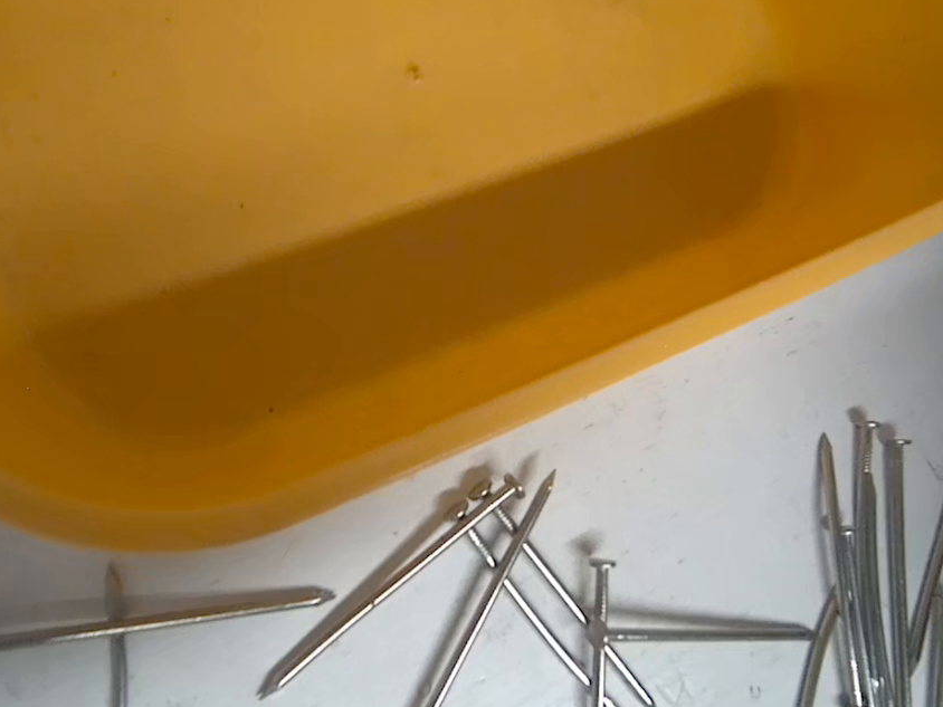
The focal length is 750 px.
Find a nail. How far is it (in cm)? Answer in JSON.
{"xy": [326, 634], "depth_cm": 17.2}
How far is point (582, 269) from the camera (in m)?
0.20
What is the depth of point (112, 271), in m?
0.17
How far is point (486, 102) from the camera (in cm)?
19.8
